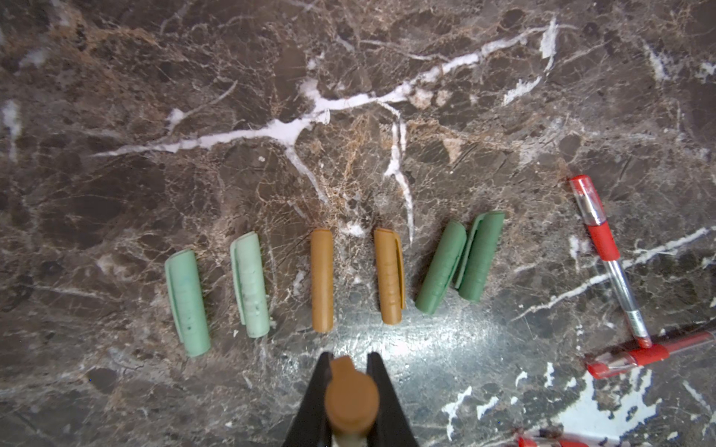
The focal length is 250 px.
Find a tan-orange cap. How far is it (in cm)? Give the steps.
Location: (350, 398)
Endpoints: (324, 395), (379, 397)
Apparent size = sqrt((379 - 324)^2 + (397 - 395)^2) = 55 px
Real size: about 1.3 cm
Depth = focal length * real size / apparent size = 250 * 1.3 / 55 = 5.9 cm
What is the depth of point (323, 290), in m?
0.14
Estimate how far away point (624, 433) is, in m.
0.22
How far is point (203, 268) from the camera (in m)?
0.15
